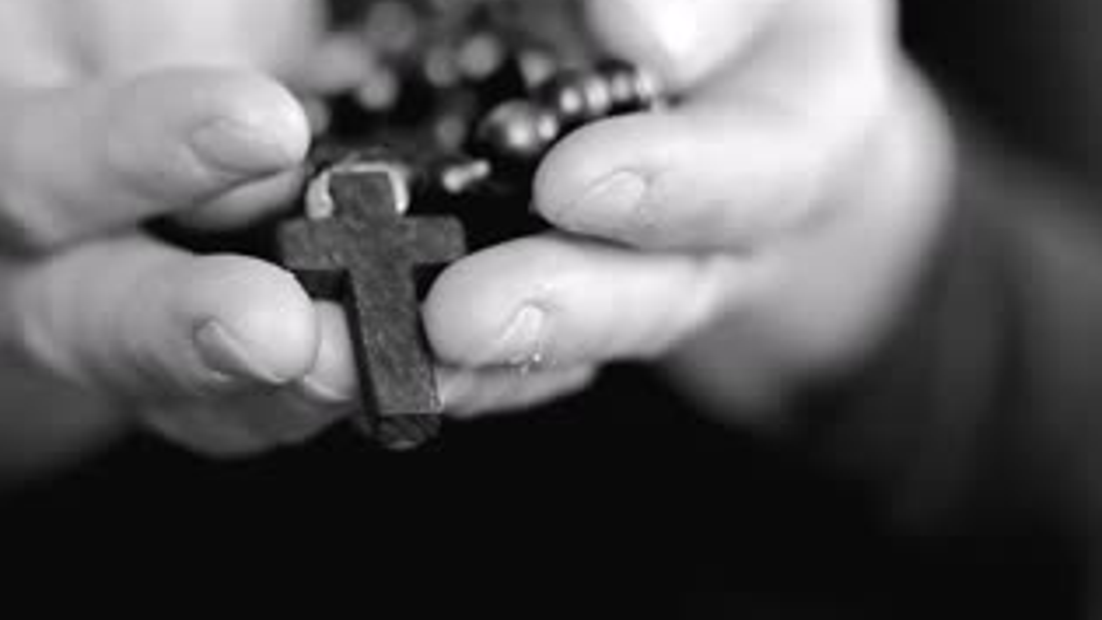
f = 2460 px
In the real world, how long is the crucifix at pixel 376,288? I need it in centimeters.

3.9

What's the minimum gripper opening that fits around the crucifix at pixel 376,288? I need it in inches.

0.8

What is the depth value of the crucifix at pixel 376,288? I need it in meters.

0.332

